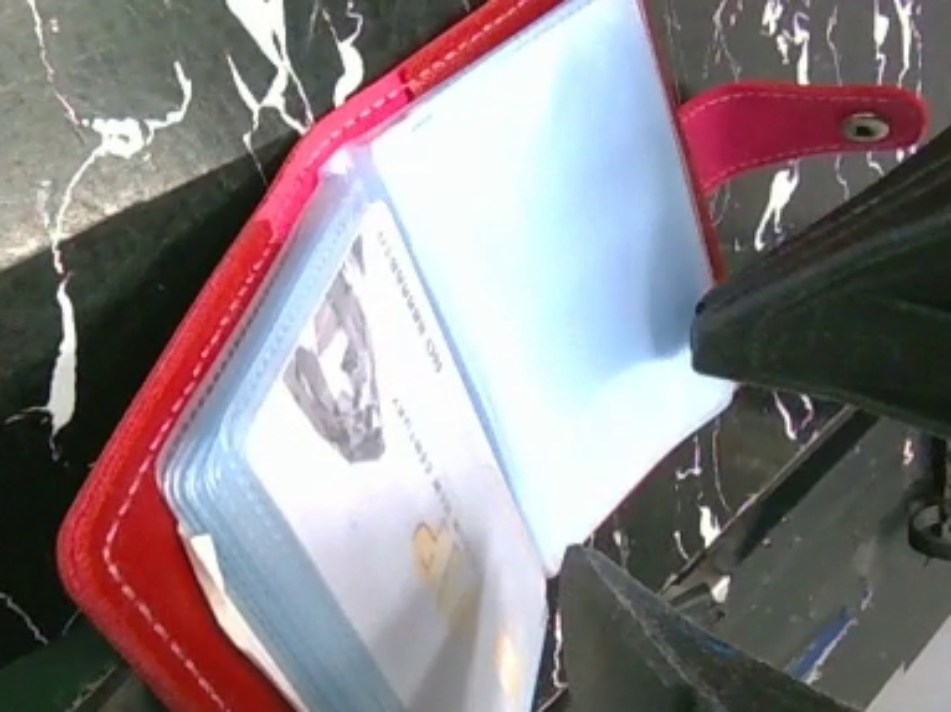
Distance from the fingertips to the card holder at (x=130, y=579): 6.1 cm.
